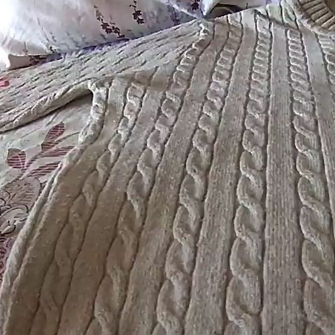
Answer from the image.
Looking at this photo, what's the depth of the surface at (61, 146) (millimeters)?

252 millimeters.

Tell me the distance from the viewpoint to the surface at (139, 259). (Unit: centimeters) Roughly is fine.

14 centimeters.

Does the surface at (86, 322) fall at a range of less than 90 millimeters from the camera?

Nope.

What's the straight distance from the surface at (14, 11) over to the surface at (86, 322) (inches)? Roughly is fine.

16 inches.

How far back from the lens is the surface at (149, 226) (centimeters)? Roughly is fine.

16 centimeters.

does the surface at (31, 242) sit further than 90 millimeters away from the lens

Yep.

